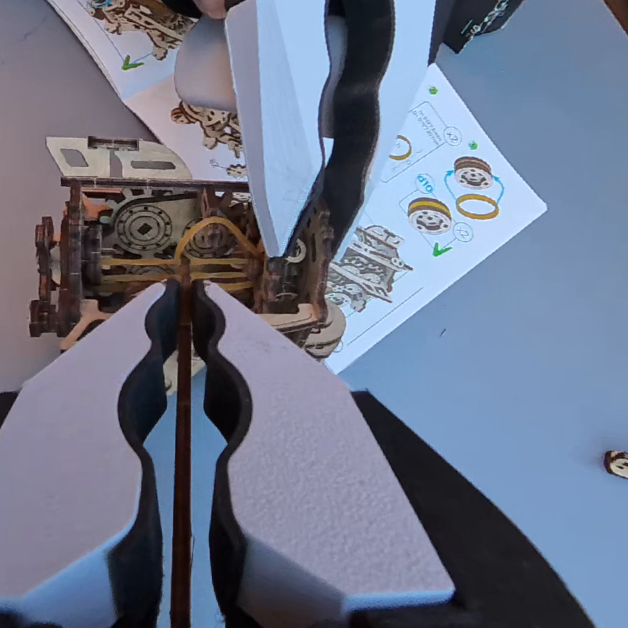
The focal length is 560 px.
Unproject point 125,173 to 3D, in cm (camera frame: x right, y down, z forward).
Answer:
(-5.8, -4.3, 16.0)

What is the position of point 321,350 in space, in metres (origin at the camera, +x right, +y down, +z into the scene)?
(0.000, 0.013, 0.207)

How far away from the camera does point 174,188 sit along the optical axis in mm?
164

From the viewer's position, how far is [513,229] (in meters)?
0.291

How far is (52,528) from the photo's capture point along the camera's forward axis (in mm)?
65

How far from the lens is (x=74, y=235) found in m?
0.146

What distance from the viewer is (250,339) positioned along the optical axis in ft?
0.353

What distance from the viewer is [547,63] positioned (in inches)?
13.05

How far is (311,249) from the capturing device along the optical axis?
175mm

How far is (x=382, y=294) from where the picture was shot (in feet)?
0.842

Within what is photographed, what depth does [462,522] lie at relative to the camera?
78mm
